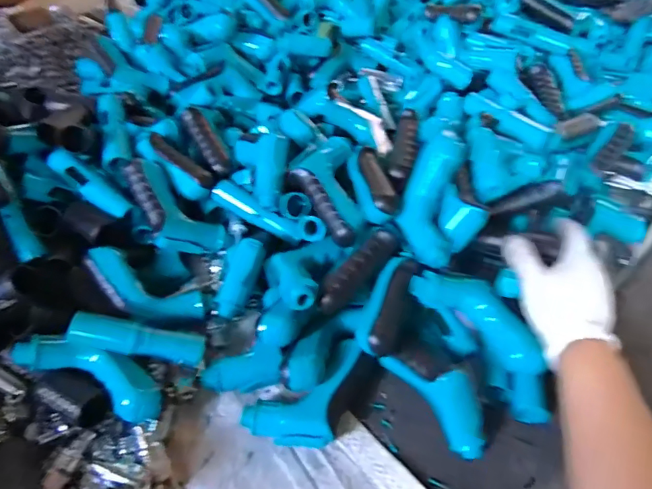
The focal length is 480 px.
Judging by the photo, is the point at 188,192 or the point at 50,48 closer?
the point at 188,192

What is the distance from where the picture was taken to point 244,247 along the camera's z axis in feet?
1.711

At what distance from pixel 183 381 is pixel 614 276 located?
20.46 inches

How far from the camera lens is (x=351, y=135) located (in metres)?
0.634

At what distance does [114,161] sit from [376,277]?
353 millimetres

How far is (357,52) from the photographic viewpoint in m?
0.855

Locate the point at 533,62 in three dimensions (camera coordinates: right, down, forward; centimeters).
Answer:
(31.3, -27.4, 71.5)

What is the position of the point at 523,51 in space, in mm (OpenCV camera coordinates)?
(305, -298, 731)

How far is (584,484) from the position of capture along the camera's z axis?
357mm

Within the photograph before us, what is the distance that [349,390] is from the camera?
466mm

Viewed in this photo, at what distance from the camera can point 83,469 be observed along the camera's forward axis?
427 mm

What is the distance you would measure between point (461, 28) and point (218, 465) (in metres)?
0.697

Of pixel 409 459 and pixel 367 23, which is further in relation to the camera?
pixel 367 23

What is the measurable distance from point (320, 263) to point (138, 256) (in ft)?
0.739

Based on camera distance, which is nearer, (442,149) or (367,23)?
(442,149)

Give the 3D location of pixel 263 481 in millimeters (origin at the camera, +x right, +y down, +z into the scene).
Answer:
(-57, 215, 437)

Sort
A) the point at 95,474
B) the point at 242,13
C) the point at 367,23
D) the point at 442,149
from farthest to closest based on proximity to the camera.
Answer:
the point at 367,23 → the point at 242,13 → the point at 442,149 → the point at 95,474

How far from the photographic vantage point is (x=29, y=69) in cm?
85.5

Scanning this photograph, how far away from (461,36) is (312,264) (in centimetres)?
47.6

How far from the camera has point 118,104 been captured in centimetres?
64.0

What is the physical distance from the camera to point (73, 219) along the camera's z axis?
524 millimetres

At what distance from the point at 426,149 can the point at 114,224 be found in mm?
357

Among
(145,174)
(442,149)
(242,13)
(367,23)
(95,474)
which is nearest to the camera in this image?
(95,474)
